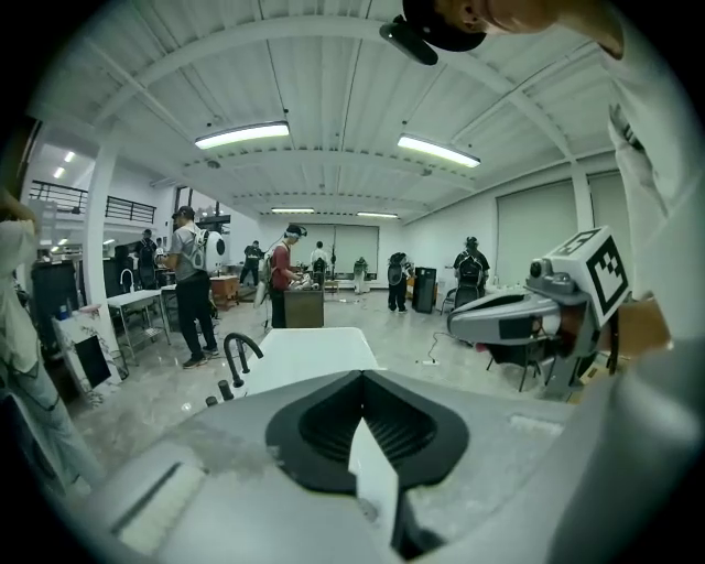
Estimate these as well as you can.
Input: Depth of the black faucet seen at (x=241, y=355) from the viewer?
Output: 2.2 feet
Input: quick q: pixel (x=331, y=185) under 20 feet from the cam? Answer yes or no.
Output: yes
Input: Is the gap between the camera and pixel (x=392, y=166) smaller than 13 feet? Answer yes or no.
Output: yes
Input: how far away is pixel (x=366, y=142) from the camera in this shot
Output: 6.2 feet
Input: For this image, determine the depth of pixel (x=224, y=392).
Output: 1.6 feet
